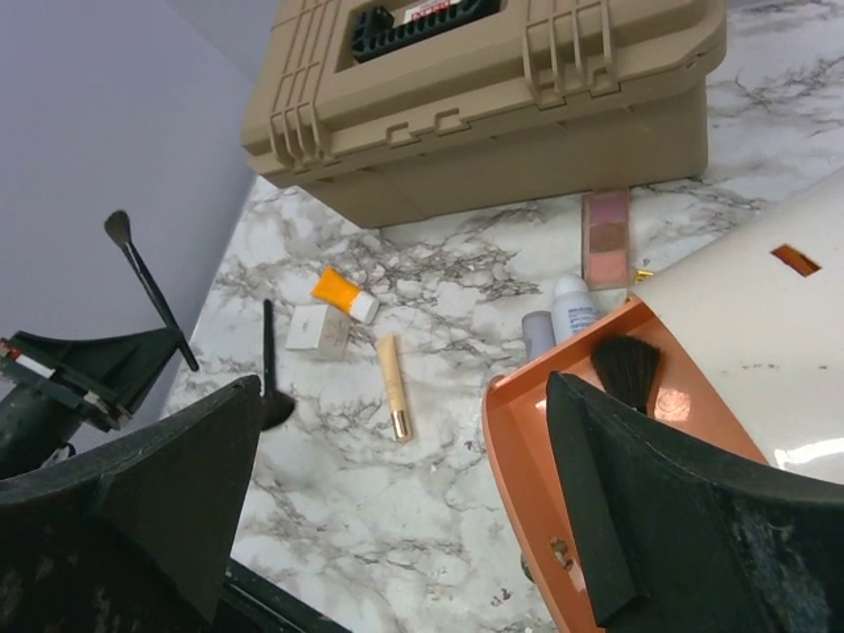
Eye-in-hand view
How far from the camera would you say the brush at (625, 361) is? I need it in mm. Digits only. 274
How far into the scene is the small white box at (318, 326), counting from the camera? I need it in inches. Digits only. 24.1
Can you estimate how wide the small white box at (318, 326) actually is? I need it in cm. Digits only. 6.9
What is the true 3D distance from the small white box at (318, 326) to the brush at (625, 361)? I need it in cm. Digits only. 41.1
